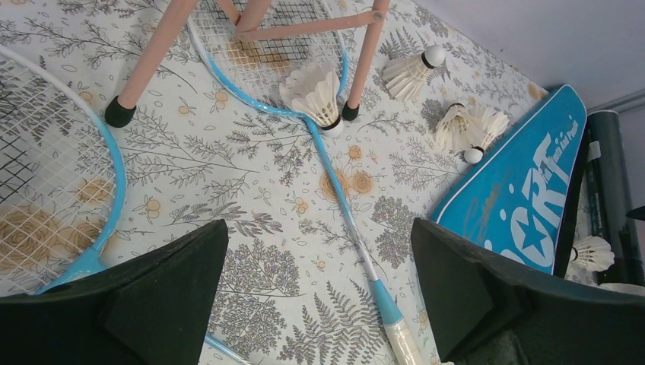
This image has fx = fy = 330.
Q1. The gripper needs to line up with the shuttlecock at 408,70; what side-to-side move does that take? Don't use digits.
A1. twelve centimetres right

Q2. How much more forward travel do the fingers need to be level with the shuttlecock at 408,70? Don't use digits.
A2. thirty-three centimetres

